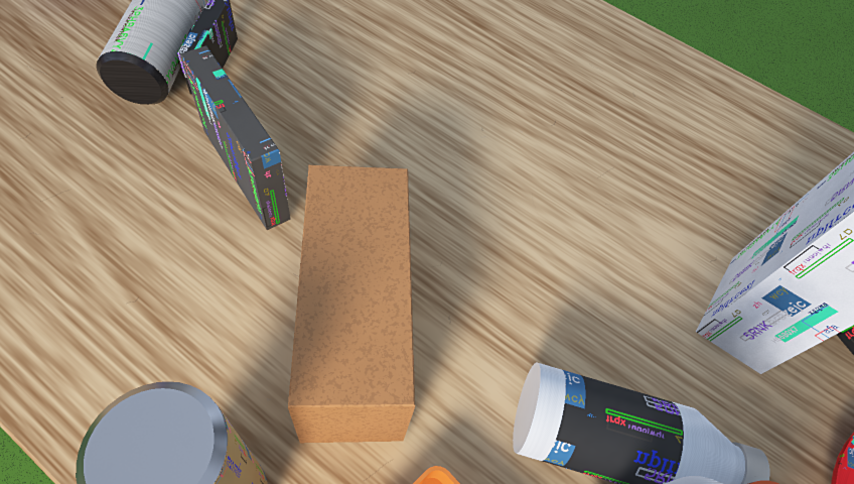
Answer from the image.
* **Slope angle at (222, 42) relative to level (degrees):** 90
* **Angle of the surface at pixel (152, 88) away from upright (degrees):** 0
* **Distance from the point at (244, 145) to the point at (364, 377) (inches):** 6.6
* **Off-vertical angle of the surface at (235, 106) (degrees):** 90
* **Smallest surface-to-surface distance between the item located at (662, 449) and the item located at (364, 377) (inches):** 2.6
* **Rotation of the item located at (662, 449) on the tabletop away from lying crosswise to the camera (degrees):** 15
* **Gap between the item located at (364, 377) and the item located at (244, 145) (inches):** 0.8
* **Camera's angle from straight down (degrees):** 32
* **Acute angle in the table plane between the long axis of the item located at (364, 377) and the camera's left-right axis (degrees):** 88
